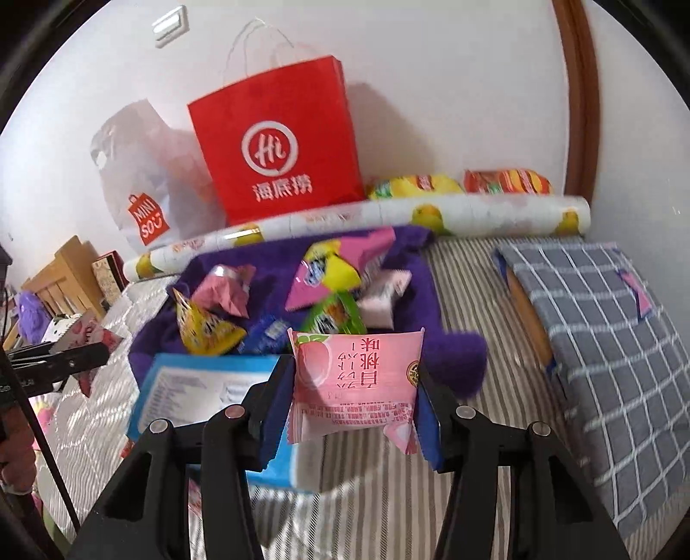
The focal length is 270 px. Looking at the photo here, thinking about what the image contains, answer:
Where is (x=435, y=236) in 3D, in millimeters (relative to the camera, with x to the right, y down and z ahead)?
(114, -77, 341)

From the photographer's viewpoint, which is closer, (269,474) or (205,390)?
(269,474)

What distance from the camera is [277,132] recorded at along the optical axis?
0.31 m

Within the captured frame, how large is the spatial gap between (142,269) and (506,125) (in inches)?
29.53

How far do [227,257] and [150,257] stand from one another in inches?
7.50

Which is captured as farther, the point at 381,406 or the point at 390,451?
the point at 390,451

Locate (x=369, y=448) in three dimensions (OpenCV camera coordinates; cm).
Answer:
(1.4, 11.5, 17.2)

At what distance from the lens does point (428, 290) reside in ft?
0.79

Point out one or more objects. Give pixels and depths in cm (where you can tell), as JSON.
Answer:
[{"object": "checked grey cloth", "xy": [604, 328]}, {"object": "wall", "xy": [453, 86], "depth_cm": 34.0}, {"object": "peach pack", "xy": [358, 379], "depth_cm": 9.7}]

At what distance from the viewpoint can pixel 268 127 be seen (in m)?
0.30

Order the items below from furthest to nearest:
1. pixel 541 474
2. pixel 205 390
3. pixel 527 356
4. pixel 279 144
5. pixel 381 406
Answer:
pixel 279 144
pixel 527 356
pixel 205 390
pixel 381 406
pixel 541 474

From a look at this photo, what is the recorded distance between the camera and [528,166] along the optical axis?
414 millimetres

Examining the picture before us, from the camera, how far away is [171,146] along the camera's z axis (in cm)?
32.8

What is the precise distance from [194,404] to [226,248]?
27.0 cm

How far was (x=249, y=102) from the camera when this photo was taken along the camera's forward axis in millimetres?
275

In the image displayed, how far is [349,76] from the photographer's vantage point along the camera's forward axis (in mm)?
347

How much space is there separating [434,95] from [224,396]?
1.711ft

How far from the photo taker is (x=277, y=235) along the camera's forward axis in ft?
1.16
